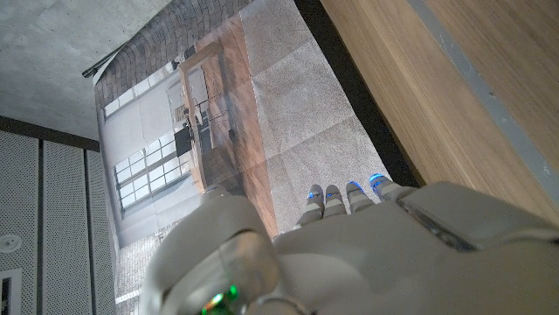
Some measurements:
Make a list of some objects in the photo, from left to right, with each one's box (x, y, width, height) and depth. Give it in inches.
1. wooden panel: [179, 42, 44, 31], 24.2 in
2. wooden panel: [179, 65, 28, 128], 21.5 in
3. wooden panel: [321, 0, 238, 224], 10.8 in

